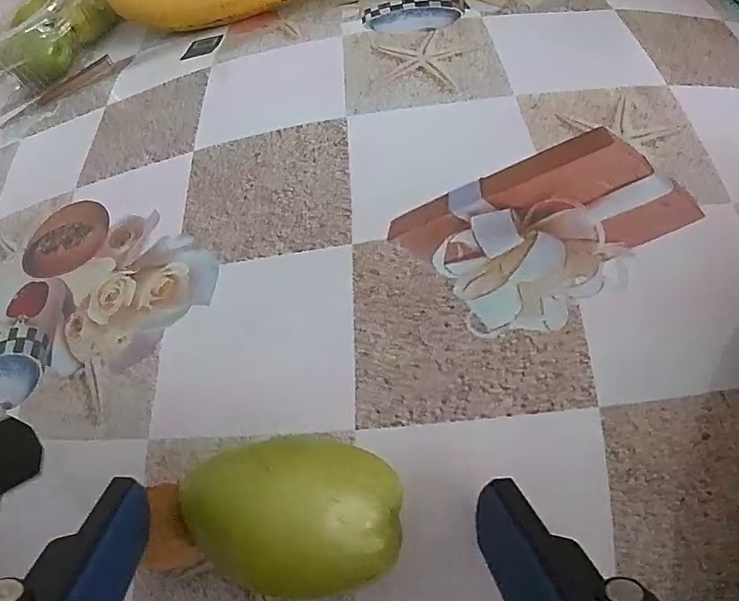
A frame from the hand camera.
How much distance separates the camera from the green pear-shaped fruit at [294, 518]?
The camera is 9.8 cm from the green pear-shaped fruit at [294, 518].
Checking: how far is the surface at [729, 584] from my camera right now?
9.8 cm.
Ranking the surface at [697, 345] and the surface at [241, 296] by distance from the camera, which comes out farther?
I think the surface at [241, 296].
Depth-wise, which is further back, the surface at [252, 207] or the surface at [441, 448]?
That's the surface at [252, 207].
